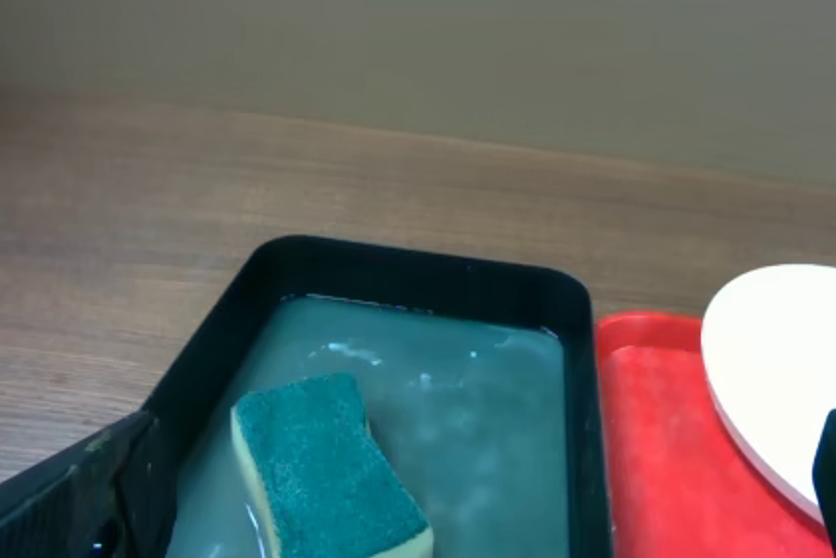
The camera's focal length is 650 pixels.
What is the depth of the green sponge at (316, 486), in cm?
24.5
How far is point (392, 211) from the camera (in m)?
0.494
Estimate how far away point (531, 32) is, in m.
0.582
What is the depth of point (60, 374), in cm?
31.8
